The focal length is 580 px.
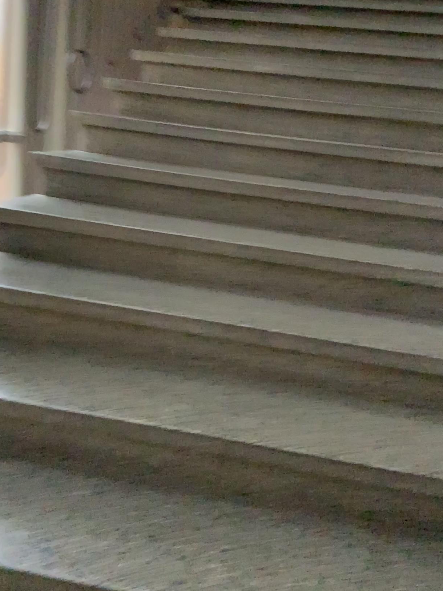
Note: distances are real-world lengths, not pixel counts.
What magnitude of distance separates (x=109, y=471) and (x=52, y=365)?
34cm

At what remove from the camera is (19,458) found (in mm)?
1385

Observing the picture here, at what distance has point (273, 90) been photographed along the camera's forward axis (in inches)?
105

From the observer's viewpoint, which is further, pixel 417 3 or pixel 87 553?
pixel 417 3

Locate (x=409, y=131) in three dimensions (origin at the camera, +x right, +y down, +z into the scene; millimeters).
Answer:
(796, -696, 2417)

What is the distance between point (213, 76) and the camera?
2.80 meters

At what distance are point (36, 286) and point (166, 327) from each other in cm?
41

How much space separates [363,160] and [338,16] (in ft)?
5.11

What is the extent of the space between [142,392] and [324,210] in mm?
967

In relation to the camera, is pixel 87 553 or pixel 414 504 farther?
pixel 414 504

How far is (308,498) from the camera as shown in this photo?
132 centimetres

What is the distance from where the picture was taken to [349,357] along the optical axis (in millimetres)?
1519

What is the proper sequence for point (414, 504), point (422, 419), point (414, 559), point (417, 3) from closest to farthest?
point (414, 559)
point (414, 504)
point (422, 419)
point (417, 3)

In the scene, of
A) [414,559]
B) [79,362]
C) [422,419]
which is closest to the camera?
[414,559]

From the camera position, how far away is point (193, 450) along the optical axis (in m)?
1.32

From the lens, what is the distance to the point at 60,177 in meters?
2.18

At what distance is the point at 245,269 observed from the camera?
1.82 meters

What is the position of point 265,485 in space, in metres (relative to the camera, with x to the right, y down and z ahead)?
(0.10, 0.43, 1.33)

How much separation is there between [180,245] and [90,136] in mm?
915

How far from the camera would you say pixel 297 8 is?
3452 mm

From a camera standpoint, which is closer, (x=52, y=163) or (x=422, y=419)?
(x=422, y=419)

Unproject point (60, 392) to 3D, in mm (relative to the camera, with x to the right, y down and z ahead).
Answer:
(-383, 231, 1390)

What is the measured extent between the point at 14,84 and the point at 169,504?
1595mm
